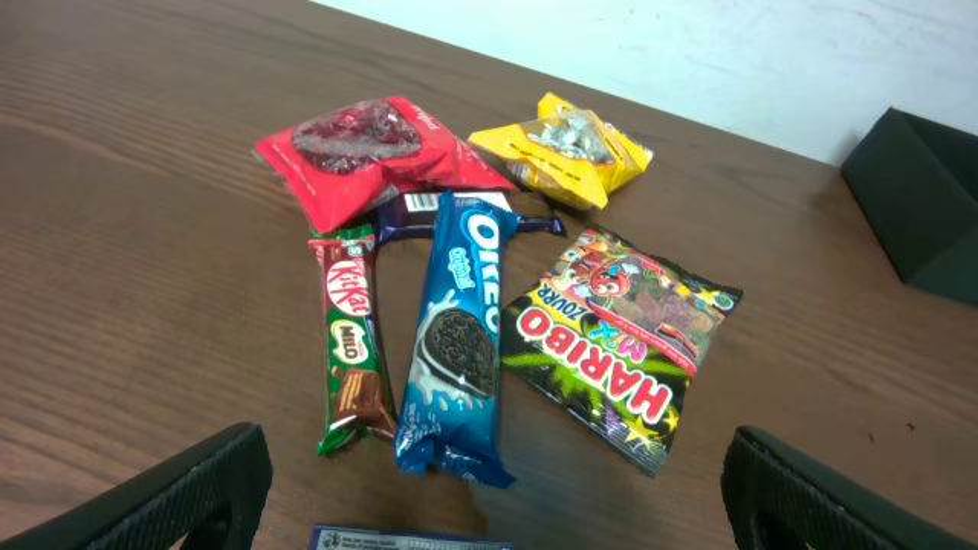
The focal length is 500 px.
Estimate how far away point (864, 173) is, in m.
0.514
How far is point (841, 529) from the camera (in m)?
0.065
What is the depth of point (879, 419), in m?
0.312
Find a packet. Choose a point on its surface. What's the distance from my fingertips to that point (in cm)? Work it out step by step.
Where the fingertips would meet: pixel (488, 451), depth ≈ 9.5 cm
Packet: pixel (608, 329), depth ≈ 29.6 cm
Ahead = object depth - fingertip depth = 29.6 - 9.5 = 20.1 cm
Right of the fingertips ≈ 7.0 cm
Down from the fingertips ≈ -0.2 cm
Distance = sqrt(ahead^2 + right^2 + down^2) = sqrt(20.1^2 + 7.0^2 + (-0.2)^2) = 21.3 cm
